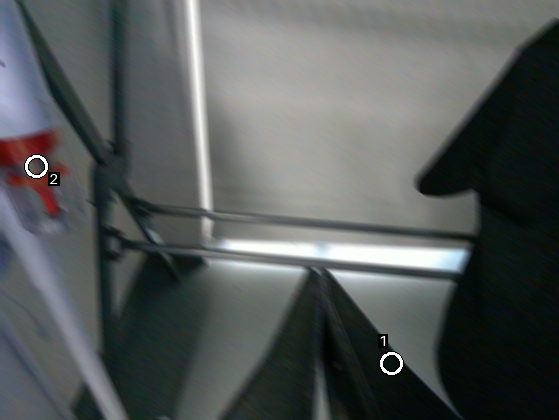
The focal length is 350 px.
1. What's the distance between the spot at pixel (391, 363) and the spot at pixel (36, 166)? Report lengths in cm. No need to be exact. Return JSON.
{"estimate_cm": 55}
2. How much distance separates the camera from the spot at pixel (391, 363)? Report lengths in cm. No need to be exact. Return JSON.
{"estimate_cm": 7}
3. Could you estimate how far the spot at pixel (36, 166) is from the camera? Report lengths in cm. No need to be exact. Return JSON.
{"estimate_cm": 48}
